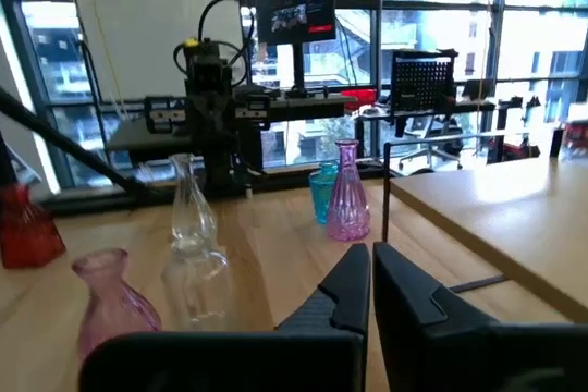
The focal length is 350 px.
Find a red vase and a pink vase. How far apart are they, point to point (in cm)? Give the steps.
Red vase: pixel (31, 244), depth ≈ 47.7 cm
Pink vase: pixel (347, 212), depth ≈ 52.5 cm
Gap in the image plane ≈ 43.7 cm
Depth gap = 52.5 − 47.7 = 4.8 cm
Distance = √(gap in the image plane² + depth gap²) = √(43.7² + 4.8²) = 44.0 cm
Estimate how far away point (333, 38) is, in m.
1.138
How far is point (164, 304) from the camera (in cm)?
39.8
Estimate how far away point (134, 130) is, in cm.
115.1
